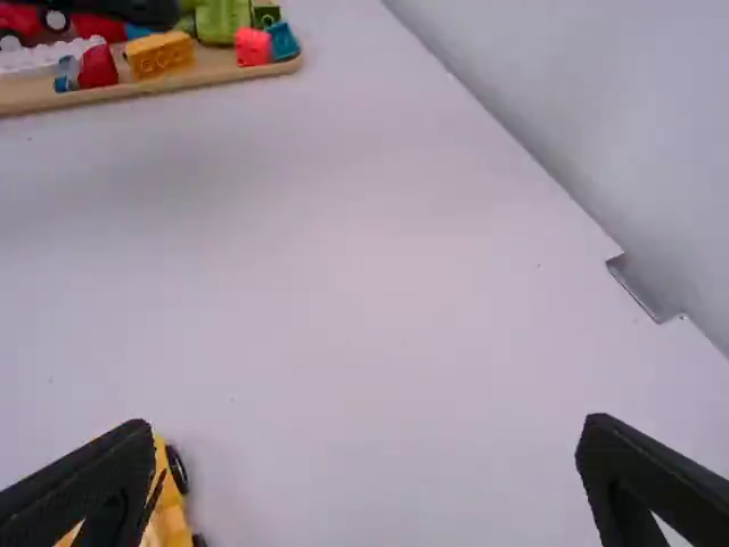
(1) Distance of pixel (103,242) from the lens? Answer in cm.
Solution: approximately 32.7 centimeters
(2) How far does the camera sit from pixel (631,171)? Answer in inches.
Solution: approximately 15.3 inches
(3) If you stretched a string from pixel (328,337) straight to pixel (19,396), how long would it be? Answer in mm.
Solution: approximately 186 millimeters
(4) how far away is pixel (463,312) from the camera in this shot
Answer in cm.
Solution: approximately 33.3 centimeters
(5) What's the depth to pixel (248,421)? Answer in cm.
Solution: approximately 26.8 centimeters
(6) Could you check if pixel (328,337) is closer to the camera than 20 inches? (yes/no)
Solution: yes
